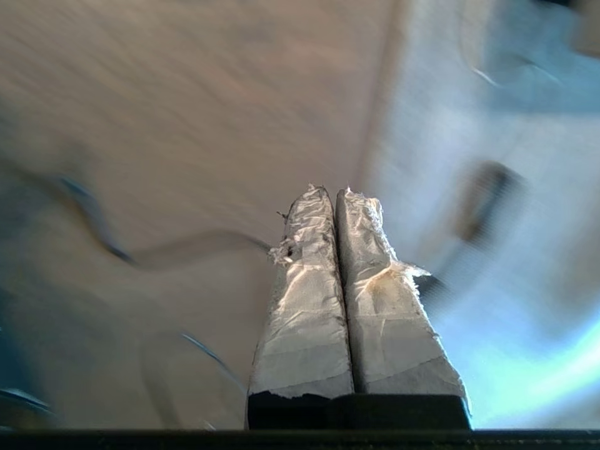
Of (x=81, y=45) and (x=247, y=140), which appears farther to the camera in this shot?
(x=247, y=140)

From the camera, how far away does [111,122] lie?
47.7 centimetres

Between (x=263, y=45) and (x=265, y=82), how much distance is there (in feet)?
0.156

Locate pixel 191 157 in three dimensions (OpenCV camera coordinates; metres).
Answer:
(-0.150, -0.093, 0.547)

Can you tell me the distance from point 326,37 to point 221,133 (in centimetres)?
20.4

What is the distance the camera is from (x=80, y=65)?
0.435m

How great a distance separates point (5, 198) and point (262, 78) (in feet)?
1.142

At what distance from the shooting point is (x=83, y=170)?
0.485 metres

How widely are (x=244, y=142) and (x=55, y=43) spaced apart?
0.824 feet

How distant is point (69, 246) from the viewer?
519 millimetres

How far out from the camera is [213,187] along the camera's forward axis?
584 millimetres

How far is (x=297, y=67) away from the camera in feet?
1.850

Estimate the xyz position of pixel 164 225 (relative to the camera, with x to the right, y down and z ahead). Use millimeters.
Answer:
(-198, 2, 573)

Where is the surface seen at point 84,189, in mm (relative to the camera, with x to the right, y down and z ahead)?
(-272, -44, 496)

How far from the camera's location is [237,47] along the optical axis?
510 mm

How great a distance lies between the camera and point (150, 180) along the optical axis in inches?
20.99

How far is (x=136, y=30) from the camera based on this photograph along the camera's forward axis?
1.465ft

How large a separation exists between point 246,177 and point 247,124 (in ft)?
0.262

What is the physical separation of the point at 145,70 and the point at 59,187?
0.577 ft
